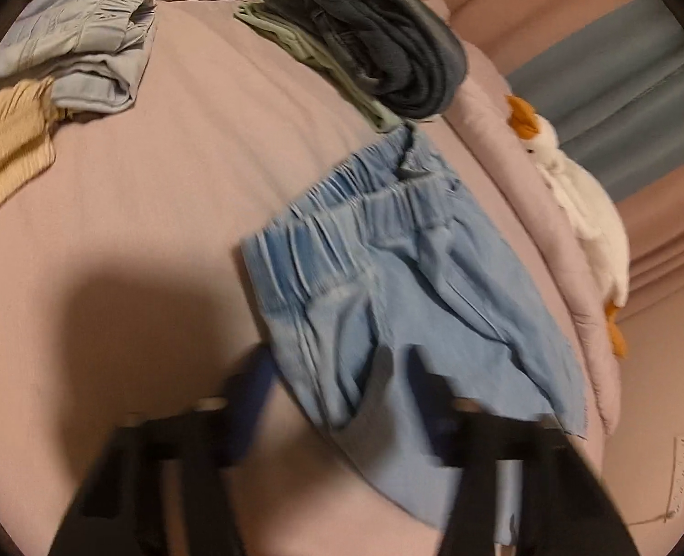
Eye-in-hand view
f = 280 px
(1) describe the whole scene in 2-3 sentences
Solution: Light blue denim pants with an elastic waistband lie on a pink sheet, with the dark, blurry gripper jaws in the foreground. Folded clothes in dark grey, green, pale blue and yellow sit toward the top and left. A white plush bird with orange feet and beak rests along the padded pink edge on the right, with pink and grey fabric behind it.
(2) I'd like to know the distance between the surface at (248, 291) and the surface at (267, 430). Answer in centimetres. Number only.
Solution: 5.5
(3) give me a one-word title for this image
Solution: Laundry
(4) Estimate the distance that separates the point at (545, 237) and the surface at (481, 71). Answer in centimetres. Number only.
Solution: 54.8
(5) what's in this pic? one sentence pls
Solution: A robot gripper is over a pair of light blue elastic-waist denim pants lying on a pink bed, with folded clothes and a white plush bird nearby.
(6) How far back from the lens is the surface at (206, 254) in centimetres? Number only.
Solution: 10.3
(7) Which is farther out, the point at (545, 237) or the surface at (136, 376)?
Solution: point at (545, 237)
